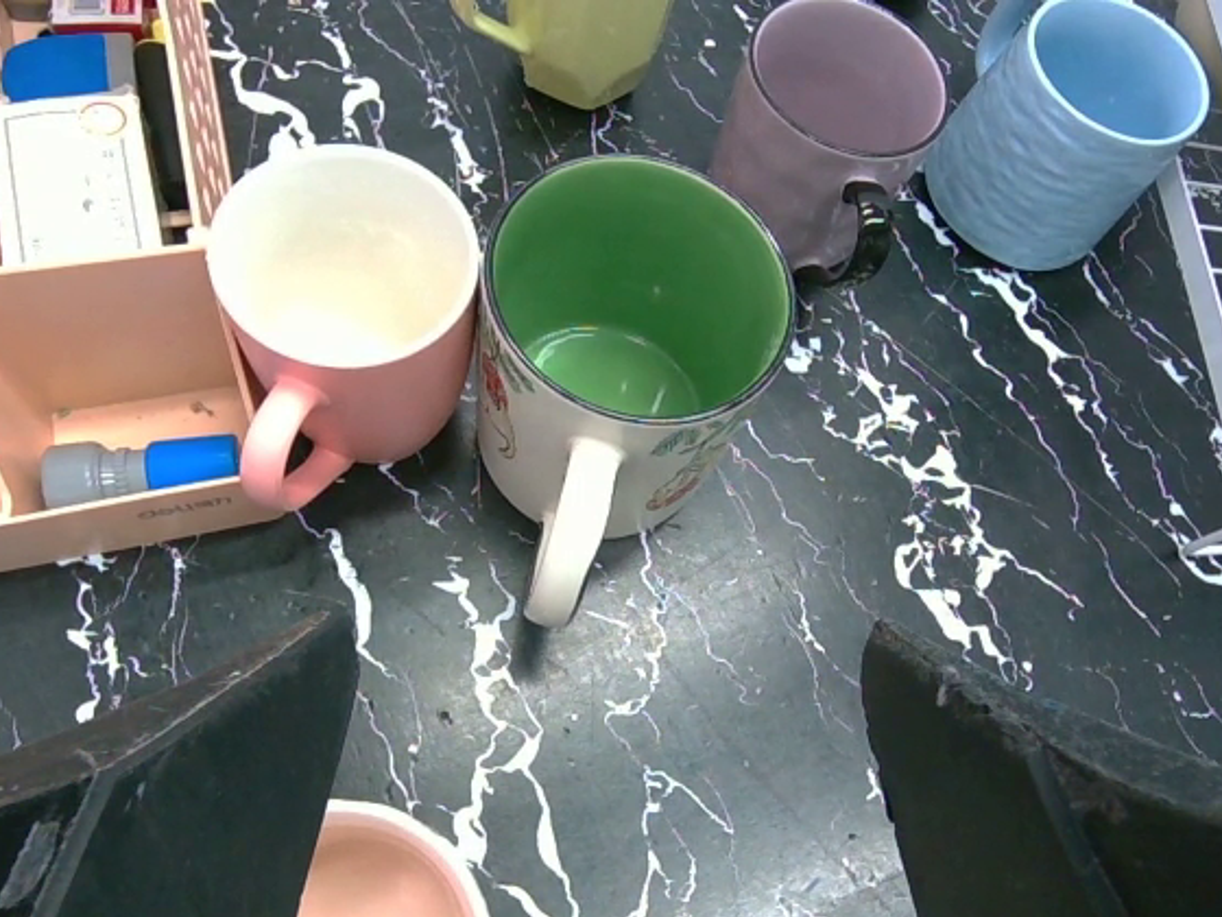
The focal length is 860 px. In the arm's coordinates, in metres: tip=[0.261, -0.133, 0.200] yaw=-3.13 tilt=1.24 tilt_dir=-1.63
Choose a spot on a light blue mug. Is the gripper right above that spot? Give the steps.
Light blue mug: at (1039, 140)
Going straight down, the gripper lands at: (516, 756)
Gap right in the image ≈ 0.217 m
Gap up in the image ≈ 0.268 m
Image right, in the arm's axes = (cos(yaw), sin(yaw)) = (cos(-3.13), sin(-3.13)) = (-1.000, -0.012)
Image up, in the arm's axes = (-sin(yaw), cos(yaw)) = (0.012, -1.000)
Move = gap right · image right + gap up · image up = 0.217 · (-1.000, -0.012) + 0.268 · (0.012, -1.000) = (-0.214, -0.271) m
New position = tip + move = (0.261, -0.133) + (-0.214, -0.271) = (0.047, -0.404) m
Length of the move = √((-0.214)² + (-0.271)²) = 0.345 m
Lined up (within 0.02 m)? 0.345 ≥ 0.02, so no
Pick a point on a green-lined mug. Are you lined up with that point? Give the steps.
Green-lined mug: at (638, 295)
Going straight down, the gripper lands at: (516, 756)
Gap right in the image ≈ 0.038 m
Gap up in the image ≈ 0.180 m
Image right, in the arm's axes = (cos(yaw), sin(yaw)) = (cos(-3.13), sin(-3.13)) = (-1.000, -0.012)
Image up, in the arm's axes = (-sin(yaw), cos(yaw)) = (0.012, -1.000)
Move = gap right · image right + gap up · image up = 0.038 · (-1.000, -0.012) + 0.180 · (0.012, -1.000) = (-0.036, -0.180) m
New position = tip + move = (0.261, -0.133) + (-0.036, -0.180) = (0.225, -0.313) m
Length of the move = √((-0.036)² + (-0.180)²) = 0.184 m
Lined up (within 0.02 m)? 0.184 ≥ 0.02, so no
